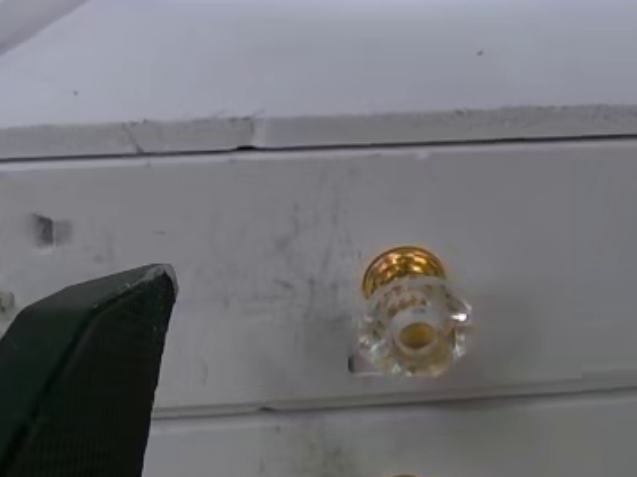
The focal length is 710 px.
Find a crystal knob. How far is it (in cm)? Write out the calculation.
Pixel: (417, 320)
Edges: (415, 248), (415, 375)
Size in the image = 375 − 248 = 127 px
True size ≈ 2.3 cm
Distance from the camera = focal length × true size ÷ size in the image = 710 × 2.3 ÷ 127 = 12.9 cm
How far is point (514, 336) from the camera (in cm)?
13.4
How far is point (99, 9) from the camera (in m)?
0.197
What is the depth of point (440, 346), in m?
0.122
